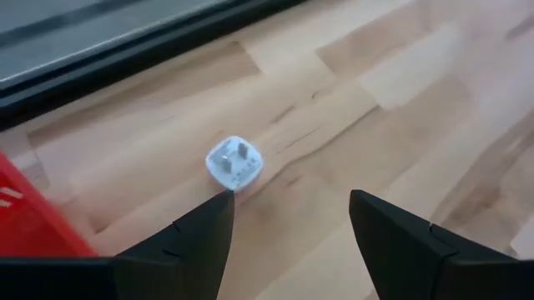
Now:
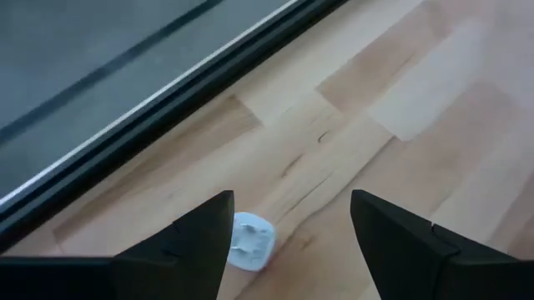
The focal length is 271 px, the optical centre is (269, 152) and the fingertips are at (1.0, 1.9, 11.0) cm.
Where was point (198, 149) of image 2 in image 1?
[195, 83]
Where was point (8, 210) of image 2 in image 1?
out of view
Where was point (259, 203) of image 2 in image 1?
[252, 140]
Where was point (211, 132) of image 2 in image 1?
[211, 70]
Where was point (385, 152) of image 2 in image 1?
[369, 116]
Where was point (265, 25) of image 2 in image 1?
out of view
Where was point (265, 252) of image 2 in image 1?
[248, 178]
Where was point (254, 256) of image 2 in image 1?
[236, 177]
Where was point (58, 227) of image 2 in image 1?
[33, 132]
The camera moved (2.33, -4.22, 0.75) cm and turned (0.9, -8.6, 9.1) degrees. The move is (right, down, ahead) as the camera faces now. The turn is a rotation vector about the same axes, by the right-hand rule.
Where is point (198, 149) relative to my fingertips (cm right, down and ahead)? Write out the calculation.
Match in image 1: (195, 83)
Lens distortion: small
With the camera's turn undone = (195, 83) rotated by (-0.9, 8.6, -9.1) degrees = (228, 99)
Disparity in y = 99 - 149 = -50 px
Pixels from centre = 99 - 152 = -53 px
Depth = (focal length · move down - pixels from centre · move ahead) / disparity = (271 · (-4.22) - (-53) · 0.75) / (-50) = (-1143.62 - (-39.75)) / (-50) = -1103.87 / (-50) = 22.1 cm
Right of the camera = (x - centre x) · depth / focal length = (198 - 269) · 22.1 / 271 = -5.8 cm
Down from the camera = (y - centre y) · depth / focal length = (149 - 152) · 22.1 / 271 = -0.2 cm
Offset = (right, down, depth) - fingertips = (-5.8, -0.2, 22.1) - (1.0, 1.9, 11.0) = (-6.8, -2.1, 11.1) cm
Is that point where the fingertips would close? no
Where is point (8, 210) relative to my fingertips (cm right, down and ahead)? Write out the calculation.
Match in image 1: out of view, so can't triangulate
Depth ≈ 18.7 cm
Right of the camera ≈ -18.2 cm
Down from the camera ≈ 4.1 cm
Offset = (right, down, depth) - fingertips = (-18.2, 4.1, 18.7) - (1.0, 1.9, 11.0) = (-19.2, 2.2, 7.7) cm
Is that point where the fingertips would close? no
